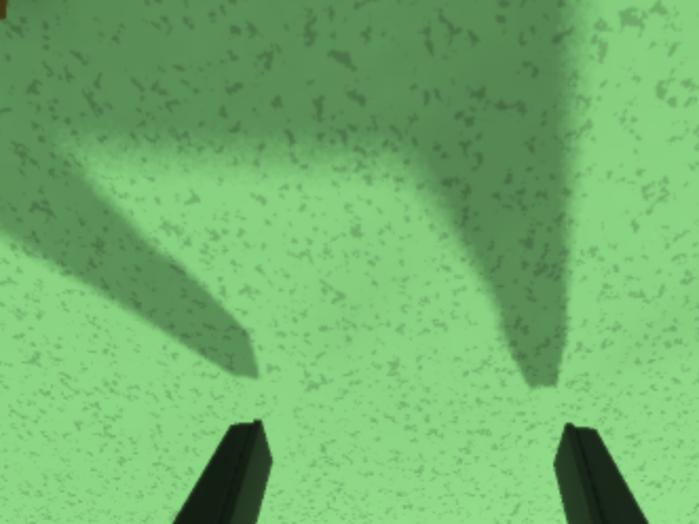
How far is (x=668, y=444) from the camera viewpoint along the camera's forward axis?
118mm

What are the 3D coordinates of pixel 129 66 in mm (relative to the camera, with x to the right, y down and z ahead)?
(-33, -29, 92)

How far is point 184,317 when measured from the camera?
11.6 centimetres

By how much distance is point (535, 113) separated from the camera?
0.278 ft

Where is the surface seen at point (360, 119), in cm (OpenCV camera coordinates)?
(0.3, -2.2, 9.0)

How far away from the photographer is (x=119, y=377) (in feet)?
0.421

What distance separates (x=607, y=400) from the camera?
0.370ft

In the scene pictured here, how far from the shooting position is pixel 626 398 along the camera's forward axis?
11.2 centimetres

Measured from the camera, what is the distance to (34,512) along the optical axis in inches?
6.48

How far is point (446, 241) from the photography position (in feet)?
0.323

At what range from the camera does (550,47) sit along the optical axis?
0.080 metres

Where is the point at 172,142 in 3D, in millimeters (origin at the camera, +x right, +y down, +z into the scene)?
(-29, -19, 97)
